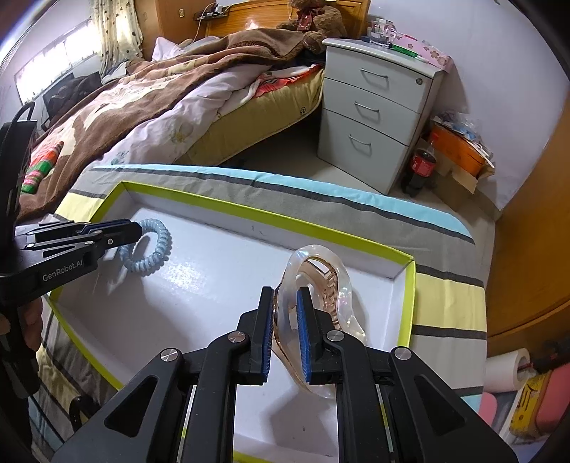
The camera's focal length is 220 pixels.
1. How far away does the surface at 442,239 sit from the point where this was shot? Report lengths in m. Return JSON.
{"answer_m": 0.172}
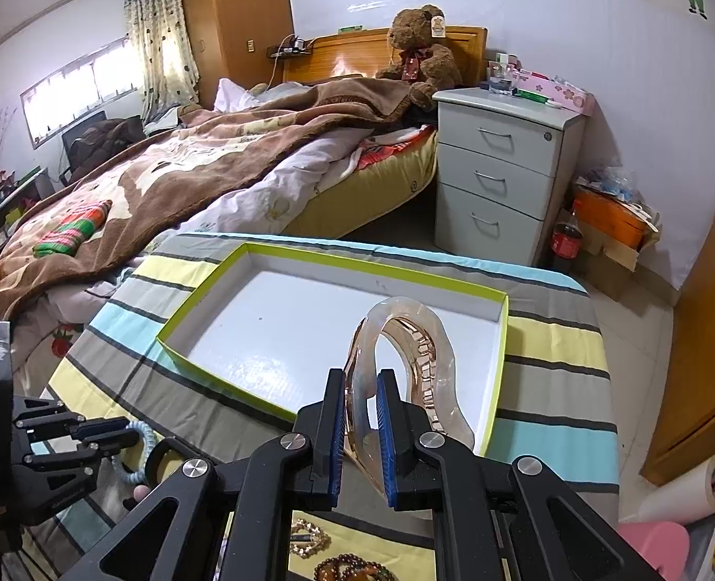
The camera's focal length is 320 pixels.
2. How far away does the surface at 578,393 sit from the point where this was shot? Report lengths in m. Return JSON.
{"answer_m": 0.201}
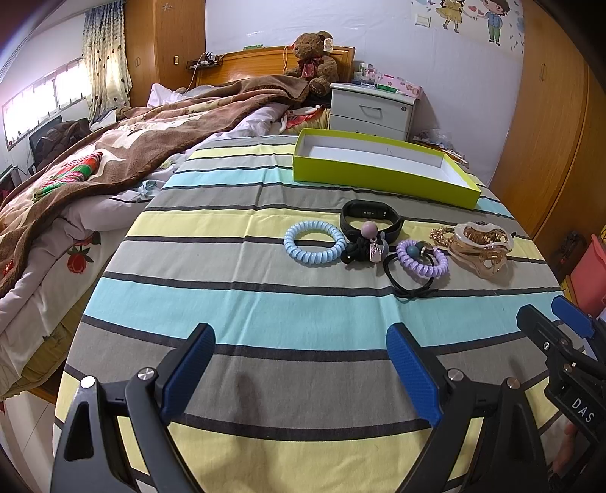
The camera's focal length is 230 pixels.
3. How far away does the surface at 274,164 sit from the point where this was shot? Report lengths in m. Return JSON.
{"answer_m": 0.315}
